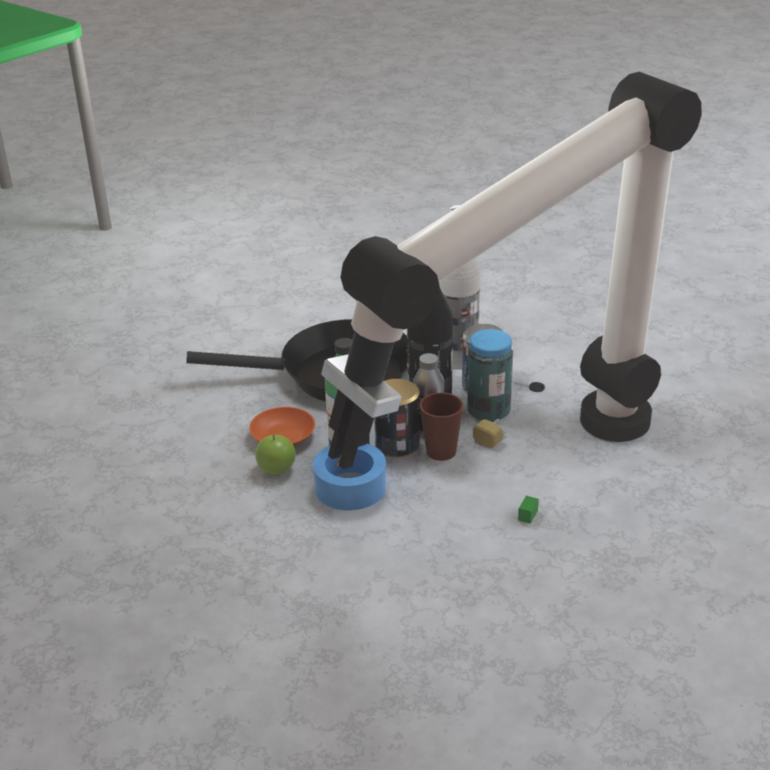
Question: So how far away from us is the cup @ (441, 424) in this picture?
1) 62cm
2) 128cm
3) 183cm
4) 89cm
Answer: 3

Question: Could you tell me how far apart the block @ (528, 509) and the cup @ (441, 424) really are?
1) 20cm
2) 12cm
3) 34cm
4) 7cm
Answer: 1

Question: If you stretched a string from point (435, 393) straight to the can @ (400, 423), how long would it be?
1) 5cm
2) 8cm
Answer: 2

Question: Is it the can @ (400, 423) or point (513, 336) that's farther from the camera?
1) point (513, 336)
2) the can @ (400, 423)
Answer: 1

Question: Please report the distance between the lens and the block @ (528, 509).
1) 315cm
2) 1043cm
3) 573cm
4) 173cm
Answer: 4

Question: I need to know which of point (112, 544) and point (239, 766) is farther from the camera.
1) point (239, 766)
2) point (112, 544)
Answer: 2

